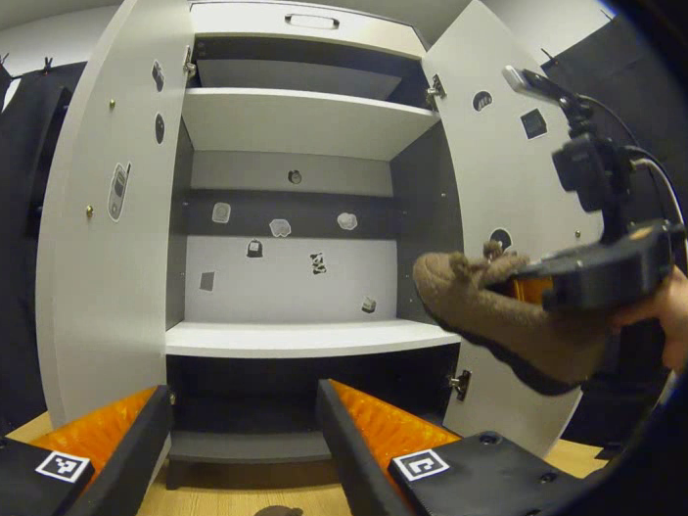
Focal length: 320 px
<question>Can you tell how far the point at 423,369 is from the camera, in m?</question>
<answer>Around 0.609 m.</answer>
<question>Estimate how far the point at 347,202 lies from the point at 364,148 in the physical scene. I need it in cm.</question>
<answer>I'd say 14.8 cm.</answer>
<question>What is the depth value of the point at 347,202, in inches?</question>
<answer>Looks like 28.2 in.</answer>
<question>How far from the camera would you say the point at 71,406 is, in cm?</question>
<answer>The depth is 12.5 cm.</answer>
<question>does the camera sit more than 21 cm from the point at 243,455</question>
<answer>Yes.</answer>
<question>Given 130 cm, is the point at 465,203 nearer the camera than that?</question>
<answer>Yes.</answer>
